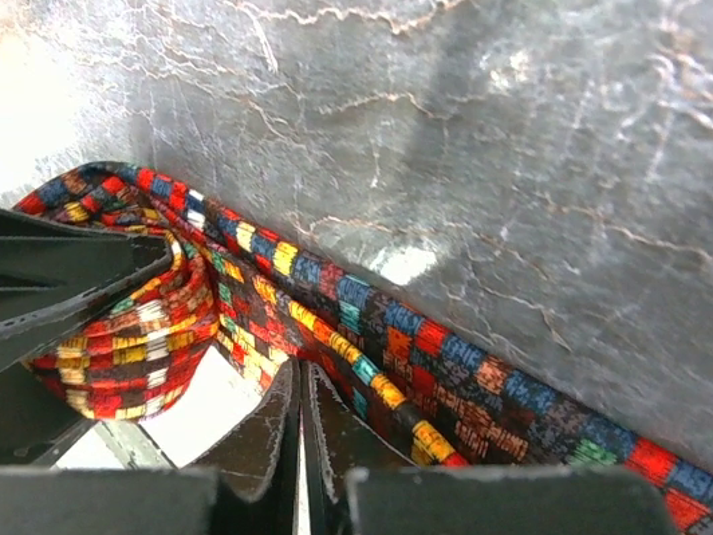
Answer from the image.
Should the hand be moved left or right to match up with the fabric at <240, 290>?
Answer:
left
What is the remaining forward travel for the fingers to reach the fabric (centimetres)?
Answer:
1.9 cm
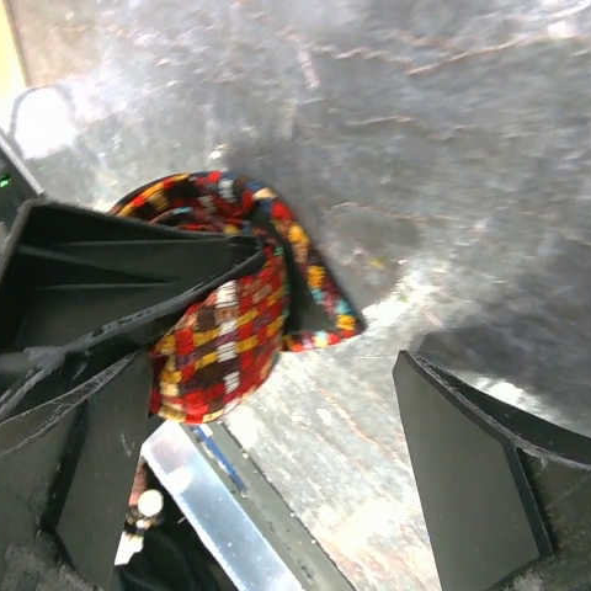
Should the hand be moved left or right to match up with the fabric at <214, 357>?
Answer:
left
What is the remaining forward travel for the fingers to reach the fabric at <214, 357> (centimetres)?
Answer:
0.8 cm
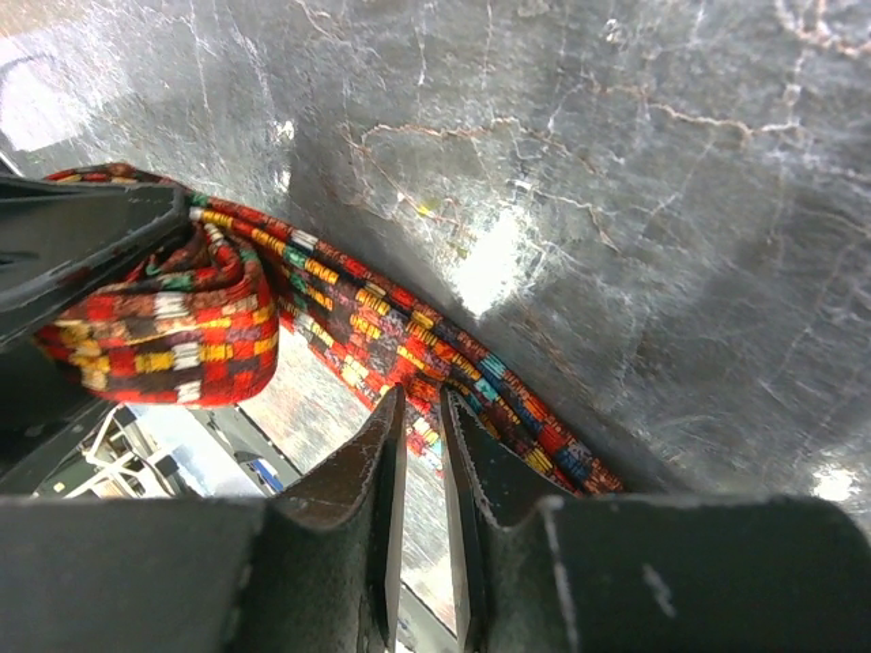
Should the hand be moved left or right to match up with the fabric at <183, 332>?
Answer:
left
